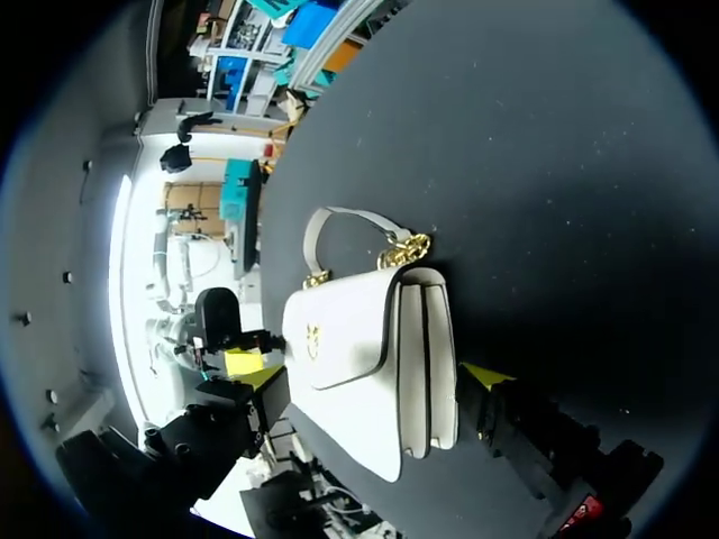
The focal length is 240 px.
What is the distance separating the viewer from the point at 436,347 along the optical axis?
12.9cm

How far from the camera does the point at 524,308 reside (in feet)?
0.347

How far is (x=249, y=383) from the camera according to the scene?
0.253 feet

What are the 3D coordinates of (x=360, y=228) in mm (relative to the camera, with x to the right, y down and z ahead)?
(-12, -49, 230)

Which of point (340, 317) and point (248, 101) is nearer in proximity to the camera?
point (340, 317)

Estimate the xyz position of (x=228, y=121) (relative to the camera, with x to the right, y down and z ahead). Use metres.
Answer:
(-1.964, -2.146, 2.278)

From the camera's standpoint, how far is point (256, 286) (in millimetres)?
2557

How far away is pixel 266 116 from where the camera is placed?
2.540m

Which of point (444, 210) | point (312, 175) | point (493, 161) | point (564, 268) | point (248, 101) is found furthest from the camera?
point (248, 101)

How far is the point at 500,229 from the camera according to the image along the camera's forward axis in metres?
0.117

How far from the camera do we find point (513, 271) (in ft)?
0.364

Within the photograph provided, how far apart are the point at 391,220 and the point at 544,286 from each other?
0.424 feet

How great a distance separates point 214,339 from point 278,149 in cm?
344.5

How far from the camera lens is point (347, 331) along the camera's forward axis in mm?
143

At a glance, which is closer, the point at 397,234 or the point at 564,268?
the point at 564,268

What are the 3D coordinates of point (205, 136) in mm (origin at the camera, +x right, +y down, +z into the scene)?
(-2228, -1896, 2151)

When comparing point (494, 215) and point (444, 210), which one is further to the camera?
point (444, 210)

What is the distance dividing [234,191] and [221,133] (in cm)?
219.3

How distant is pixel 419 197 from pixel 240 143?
11.644 ft

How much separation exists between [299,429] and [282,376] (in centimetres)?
48.1

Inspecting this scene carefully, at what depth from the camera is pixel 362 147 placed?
0.225 metres

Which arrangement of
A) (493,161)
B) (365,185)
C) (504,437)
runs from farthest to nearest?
1. (365,185)
2. (493,161)
3. (504,437)
